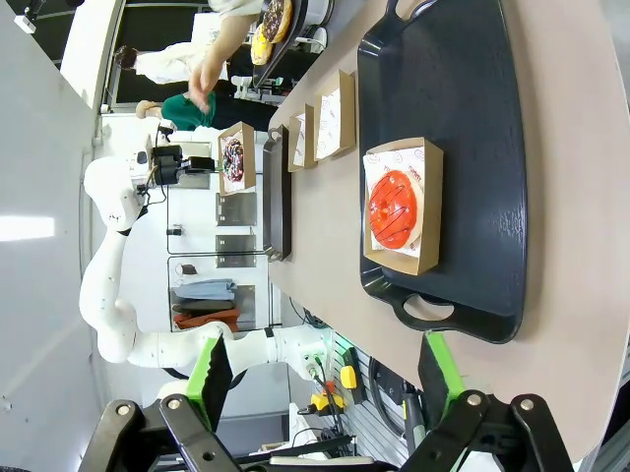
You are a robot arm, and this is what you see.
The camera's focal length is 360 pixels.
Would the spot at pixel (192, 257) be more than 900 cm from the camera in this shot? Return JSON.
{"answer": false}

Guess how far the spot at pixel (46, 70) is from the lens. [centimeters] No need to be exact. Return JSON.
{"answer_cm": 223}

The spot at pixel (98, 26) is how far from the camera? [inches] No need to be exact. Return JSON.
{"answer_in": 126}

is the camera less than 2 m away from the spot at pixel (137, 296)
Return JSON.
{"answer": false}

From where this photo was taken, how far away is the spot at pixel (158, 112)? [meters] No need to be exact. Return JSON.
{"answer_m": 2.87}

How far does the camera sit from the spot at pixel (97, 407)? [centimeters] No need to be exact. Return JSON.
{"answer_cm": 354}

